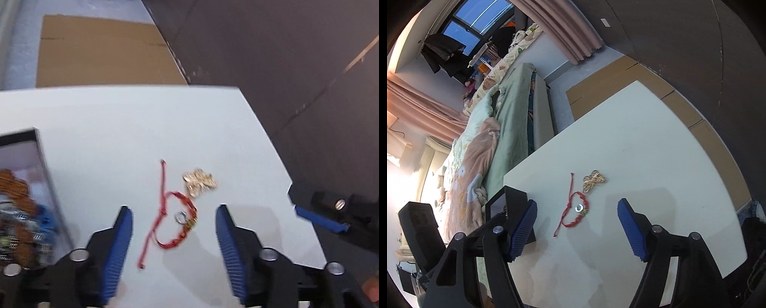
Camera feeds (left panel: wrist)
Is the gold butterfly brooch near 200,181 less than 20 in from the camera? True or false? true
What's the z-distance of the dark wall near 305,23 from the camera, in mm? 593 mm
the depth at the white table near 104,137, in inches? 9 in
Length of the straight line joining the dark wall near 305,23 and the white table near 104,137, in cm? 71 cm
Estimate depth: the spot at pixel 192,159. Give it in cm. 28 cm
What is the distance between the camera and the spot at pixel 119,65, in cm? 96 cm
